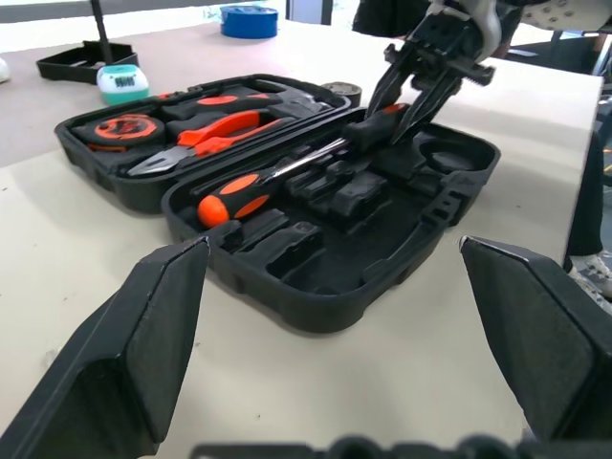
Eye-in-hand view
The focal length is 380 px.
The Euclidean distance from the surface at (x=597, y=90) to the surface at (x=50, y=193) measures 70.7 cm.
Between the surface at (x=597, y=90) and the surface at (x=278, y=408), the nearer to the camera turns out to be the surface at (x=278, y=408).
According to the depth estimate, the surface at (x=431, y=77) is 29.8 cm from the camera.
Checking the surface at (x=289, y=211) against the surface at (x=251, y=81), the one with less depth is the surface at (x=289, y=211).
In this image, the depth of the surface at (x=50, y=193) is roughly 25.7 cm.
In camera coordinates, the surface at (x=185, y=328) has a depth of 8.4 cm.
